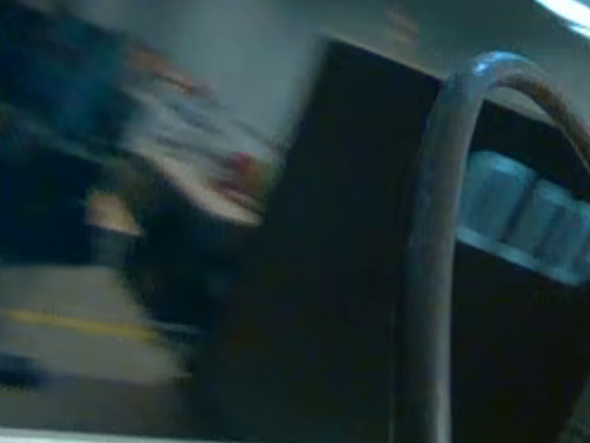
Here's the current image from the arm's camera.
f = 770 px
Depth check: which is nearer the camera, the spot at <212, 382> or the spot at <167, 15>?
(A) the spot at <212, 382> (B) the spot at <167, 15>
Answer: B
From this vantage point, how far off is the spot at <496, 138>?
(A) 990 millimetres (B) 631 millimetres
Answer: B
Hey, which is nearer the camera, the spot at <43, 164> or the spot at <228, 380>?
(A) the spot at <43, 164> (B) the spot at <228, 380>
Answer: A
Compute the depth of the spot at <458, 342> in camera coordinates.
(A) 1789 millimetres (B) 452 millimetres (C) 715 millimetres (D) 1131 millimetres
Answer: C
